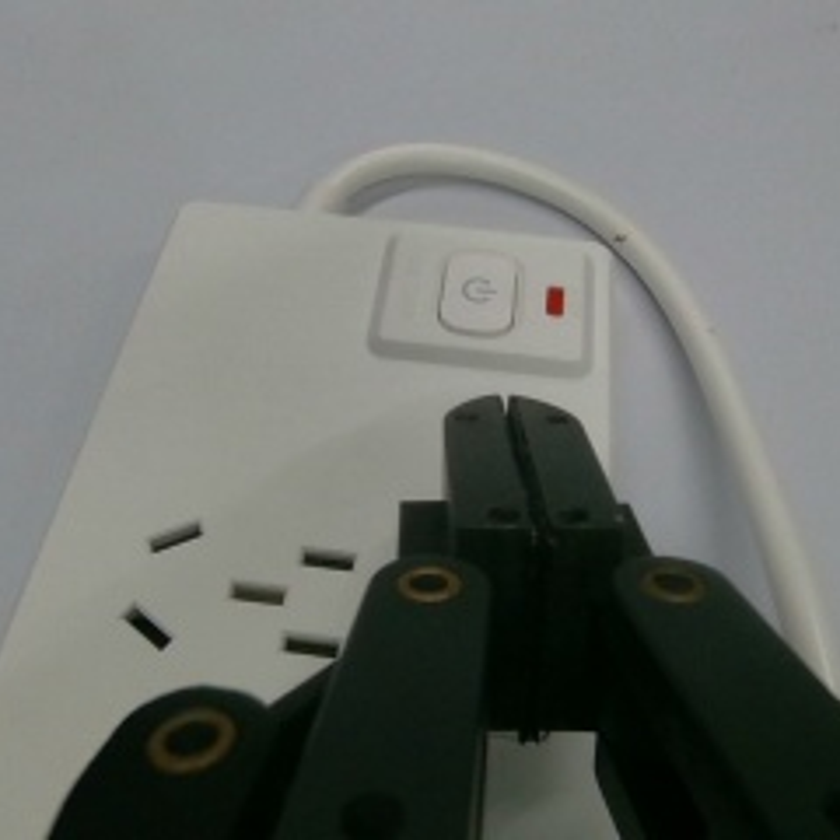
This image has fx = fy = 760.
> Between the claim that the white power strip is further left than the red indicator and the claim that the red indicator is further left than the white power strip, which is correct, the second claim or the first claim?
The first claim.
> When shrinking the frame from the left edge only, which survives the crop longest, the white power strip or the red indicator?
The red indicator.
